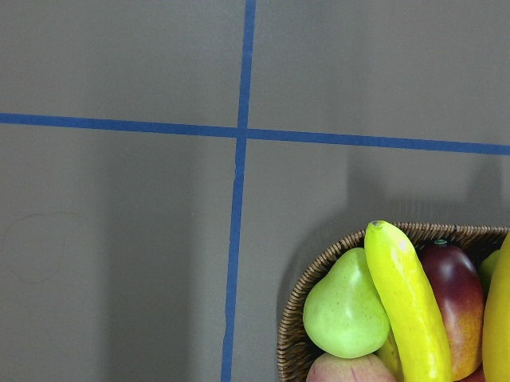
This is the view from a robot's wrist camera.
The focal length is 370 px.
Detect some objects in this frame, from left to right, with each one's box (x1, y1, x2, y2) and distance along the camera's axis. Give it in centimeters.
brown wicker basket: [277, 222, 510, 382]; 34.5 cm
green fruit: [303, 248, 390, 358]; 29.9 cm
yellow banana: [364, 220, 453, 382]; 28.5 cm
yellow banana: [375, 330, 404, 382]; 31.8 cm
red fruit: [420, 240, 484, 380]; 31.1 cm
green fruit: [477, 249, 500, 297]; 34.0 cm
yellow banana: [482, 234, 510, 382]; 28.9 cm

